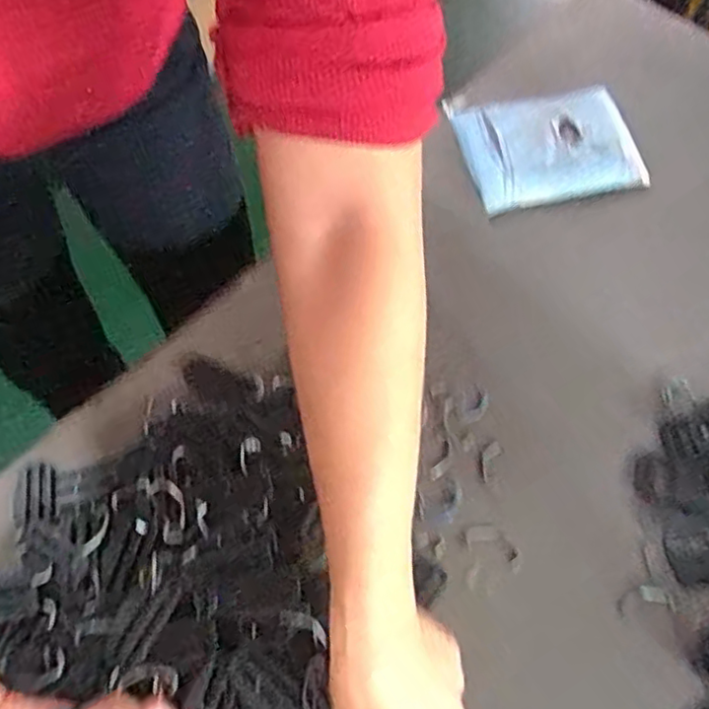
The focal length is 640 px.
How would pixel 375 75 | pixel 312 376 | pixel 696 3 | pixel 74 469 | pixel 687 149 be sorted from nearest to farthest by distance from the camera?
pixel 375 75, pixel 312 376, pixel 74 469, pixel 687 149, pixel 696 3

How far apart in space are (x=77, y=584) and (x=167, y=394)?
0.15m

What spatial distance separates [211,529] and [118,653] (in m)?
0.09

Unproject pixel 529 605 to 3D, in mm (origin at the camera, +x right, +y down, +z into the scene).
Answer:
(121, 175, 435)

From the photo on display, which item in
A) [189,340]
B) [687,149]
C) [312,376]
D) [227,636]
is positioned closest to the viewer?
[312,376]

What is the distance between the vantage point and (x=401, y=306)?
0.943 feet

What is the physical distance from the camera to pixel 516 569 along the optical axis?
17.42 inches

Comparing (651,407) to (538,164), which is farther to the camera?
(538,164)

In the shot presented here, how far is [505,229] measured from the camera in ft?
1.89

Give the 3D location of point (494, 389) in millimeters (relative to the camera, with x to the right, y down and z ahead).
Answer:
(114, 28, 510)

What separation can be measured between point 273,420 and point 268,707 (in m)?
0.19

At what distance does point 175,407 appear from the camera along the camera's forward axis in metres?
0.49

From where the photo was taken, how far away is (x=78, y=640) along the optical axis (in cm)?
41.3

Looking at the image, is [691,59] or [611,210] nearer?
[611,210]

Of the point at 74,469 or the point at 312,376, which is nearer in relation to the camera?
the point at 312,376

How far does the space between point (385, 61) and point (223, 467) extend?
12.56 inches

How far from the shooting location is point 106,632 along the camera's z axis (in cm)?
41.3

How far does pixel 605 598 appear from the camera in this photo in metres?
0.44

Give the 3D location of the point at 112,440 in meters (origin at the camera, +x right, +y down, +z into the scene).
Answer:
(-0.182, 0.065, 0.488)

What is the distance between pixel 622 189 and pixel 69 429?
522 millimetres

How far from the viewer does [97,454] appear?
48.3 cm

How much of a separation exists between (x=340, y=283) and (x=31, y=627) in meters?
0.32

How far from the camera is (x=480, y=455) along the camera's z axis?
480 millimetres
